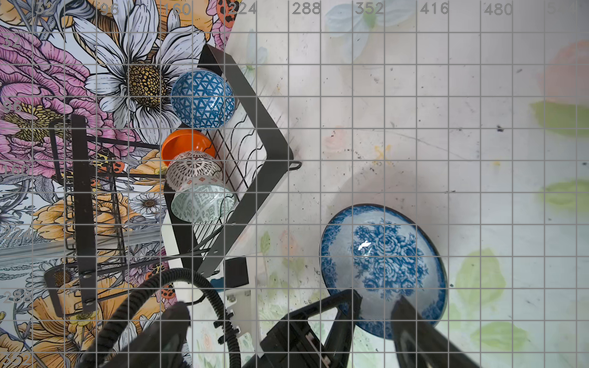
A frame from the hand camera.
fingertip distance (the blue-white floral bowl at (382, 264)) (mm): 182
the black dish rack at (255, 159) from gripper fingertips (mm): 317
